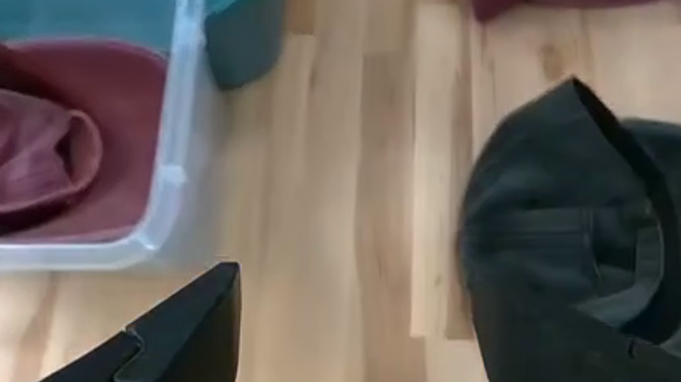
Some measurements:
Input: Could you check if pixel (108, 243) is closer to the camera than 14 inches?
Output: yes
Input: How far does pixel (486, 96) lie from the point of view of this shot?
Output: around 17.2 inches
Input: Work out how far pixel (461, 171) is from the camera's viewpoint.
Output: around 16.4 inches
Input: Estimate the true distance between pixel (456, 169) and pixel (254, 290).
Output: around 7.1 inches
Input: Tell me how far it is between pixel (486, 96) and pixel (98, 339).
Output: around 14.0 inches
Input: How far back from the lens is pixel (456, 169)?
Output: around 16.5 inches
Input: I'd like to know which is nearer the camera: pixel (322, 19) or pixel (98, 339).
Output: pixel (98, 339)
